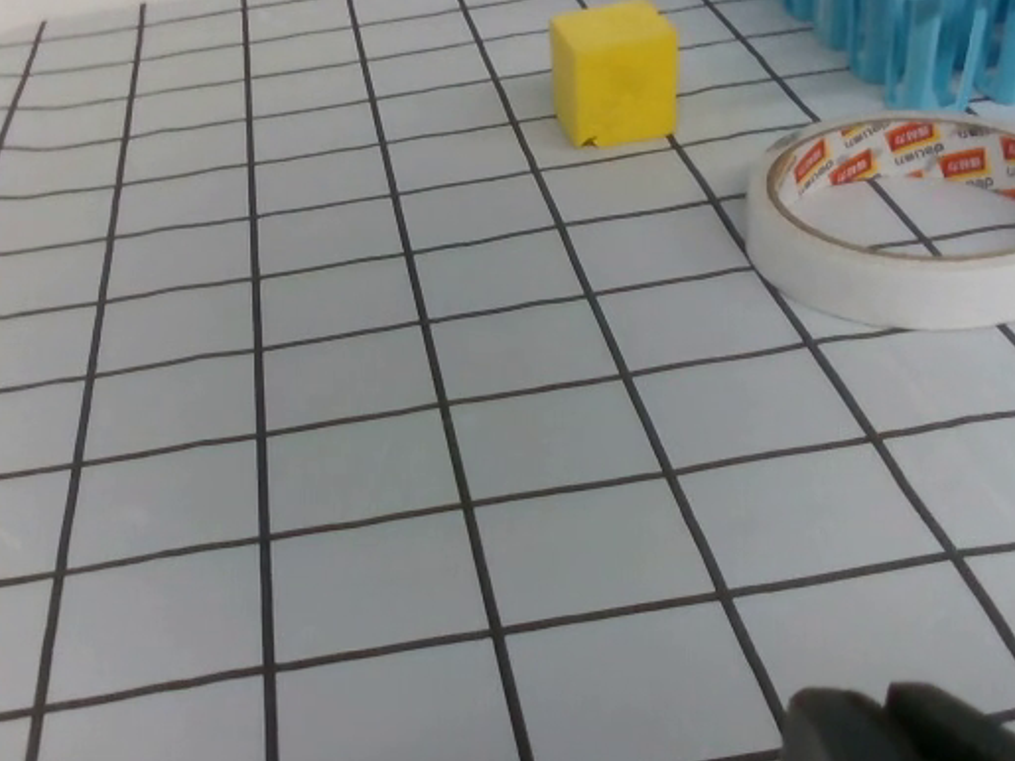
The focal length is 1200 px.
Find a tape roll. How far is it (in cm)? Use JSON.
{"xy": [899, 219], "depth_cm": 39.6}
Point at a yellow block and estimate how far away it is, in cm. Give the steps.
Location: (613, 68)
Endpoints: (552, 77), (678, 71)
Span in pixels = √((678 - 552)² + (77 - 71)²) = 126 px
Real span ≈ 4.8 cm
Distance = focal length × real span / span in pixels = 1200 × 4.8 / 126 = 45.7 cm
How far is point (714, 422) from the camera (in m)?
0.33
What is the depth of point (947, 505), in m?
0.30
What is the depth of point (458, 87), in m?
0.53
